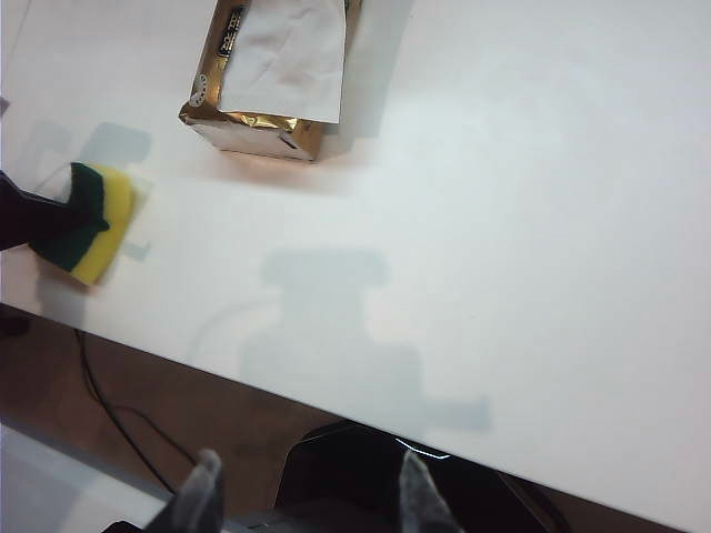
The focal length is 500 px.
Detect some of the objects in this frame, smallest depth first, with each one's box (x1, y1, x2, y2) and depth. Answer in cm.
1. white paper: [219, 0, 346, 123], 35.4 cm
2. gold cardboard box: [179, 0, 361, 161], 37.2 cm

